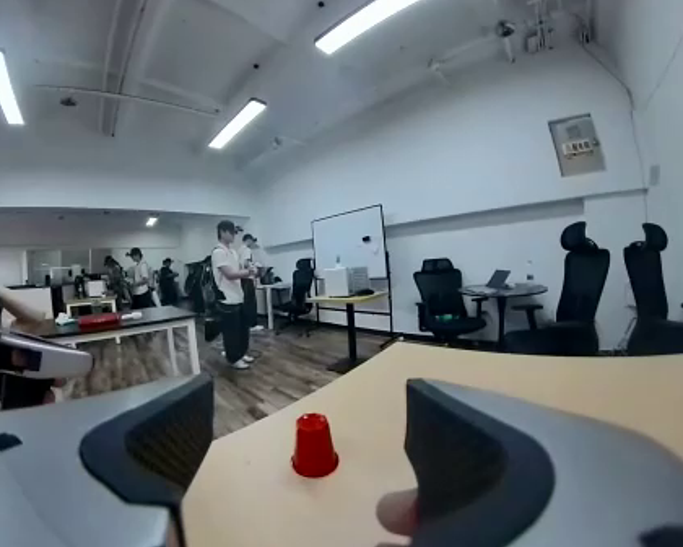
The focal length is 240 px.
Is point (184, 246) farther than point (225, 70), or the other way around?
point (184, 246)

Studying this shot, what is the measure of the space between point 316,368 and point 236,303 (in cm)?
106.9

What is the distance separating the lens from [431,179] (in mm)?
2635

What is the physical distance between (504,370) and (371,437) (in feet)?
1.349

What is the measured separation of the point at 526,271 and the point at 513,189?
0.794 meters

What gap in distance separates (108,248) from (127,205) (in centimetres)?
185.0

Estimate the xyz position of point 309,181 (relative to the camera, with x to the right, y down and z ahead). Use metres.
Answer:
(-0.491, -1.492, 3.793)

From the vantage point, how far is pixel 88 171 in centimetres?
230.0

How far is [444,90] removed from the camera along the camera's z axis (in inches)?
92.38

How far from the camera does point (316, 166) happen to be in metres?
3.668

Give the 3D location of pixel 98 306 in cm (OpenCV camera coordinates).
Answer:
(-181.8, 28.2, 132.1)

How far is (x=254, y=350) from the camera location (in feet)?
9.583

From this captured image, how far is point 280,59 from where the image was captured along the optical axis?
211.8cm

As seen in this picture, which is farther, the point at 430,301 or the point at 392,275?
the point at 392,275

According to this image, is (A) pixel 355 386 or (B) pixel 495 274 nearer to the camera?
(A) pixel 355 386

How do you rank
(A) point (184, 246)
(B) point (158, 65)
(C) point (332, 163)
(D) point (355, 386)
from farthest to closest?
(A) point (184, 246) → (C) point (332, 163) → (B) point (158, 65) → (D) point (355, 386)

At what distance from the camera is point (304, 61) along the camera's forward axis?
2184 mm

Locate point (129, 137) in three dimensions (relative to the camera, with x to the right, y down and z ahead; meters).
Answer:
(-3.344, -2.195, 2.723)

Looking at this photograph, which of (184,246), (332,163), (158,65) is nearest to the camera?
(158,65)

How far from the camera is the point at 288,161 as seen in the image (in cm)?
406.2

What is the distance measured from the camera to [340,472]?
307 millimetres

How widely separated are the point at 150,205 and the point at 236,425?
140.75 inches

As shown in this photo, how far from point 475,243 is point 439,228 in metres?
0.429
